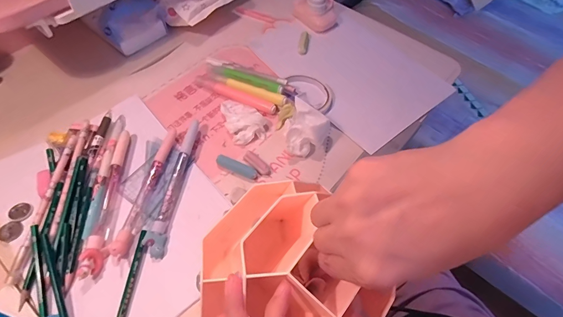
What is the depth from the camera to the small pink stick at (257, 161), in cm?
41.8
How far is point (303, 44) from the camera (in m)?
0.54
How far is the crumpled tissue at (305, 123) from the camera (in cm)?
42.6
